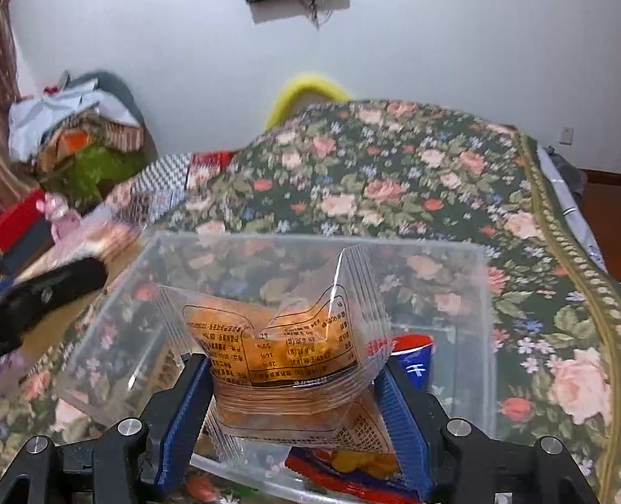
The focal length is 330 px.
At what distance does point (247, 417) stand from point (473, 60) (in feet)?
5.175

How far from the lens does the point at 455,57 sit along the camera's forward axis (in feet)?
3.847

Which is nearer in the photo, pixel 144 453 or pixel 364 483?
pixel 144 453

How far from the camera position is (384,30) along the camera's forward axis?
3.802ft

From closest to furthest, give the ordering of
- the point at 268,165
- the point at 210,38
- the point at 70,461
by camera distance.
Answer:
the point at 70,461 → the point at 268,165 → the point at 210,38

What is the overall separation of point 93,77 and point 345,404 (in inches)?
77.63

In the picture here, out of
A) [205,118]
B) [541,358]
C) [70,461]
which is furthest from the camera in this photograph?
[205,118]

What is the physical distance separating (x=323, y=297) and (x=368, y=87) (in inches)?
57.90

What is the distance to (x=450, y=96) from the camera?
1.299 m

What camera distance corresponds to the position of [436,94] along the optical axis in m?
1.309

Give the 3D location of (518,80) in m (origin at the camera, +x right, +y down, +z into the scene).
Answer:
(0.952, -0.806, 1.158)

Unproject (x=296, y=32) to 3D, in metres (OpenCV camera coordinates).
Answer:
(-0.045, -0.954, 1.216)

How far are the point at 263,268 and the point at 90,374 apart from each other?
0.152 metres

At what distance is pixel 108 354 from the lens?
203 millimetres

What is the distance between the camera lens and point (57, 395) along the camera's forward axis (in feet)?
0.530

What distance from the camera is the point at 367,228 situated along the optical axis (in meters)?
0.418

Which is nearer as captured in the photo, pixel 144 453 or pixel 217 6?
pixel 144 453

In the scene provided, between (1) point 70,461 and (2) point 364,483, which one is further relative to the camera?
(2) point 364,483

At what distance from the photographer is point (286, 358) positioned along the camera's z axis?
0.098 m

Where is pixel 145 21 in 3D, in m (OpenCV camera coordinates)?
(-0.767, -1.147, 1.185)

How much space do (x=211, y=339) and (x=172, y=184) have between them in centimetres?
99.0

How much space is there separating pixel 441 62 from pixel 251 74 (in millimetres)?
847

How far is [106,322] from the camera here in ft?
0.679
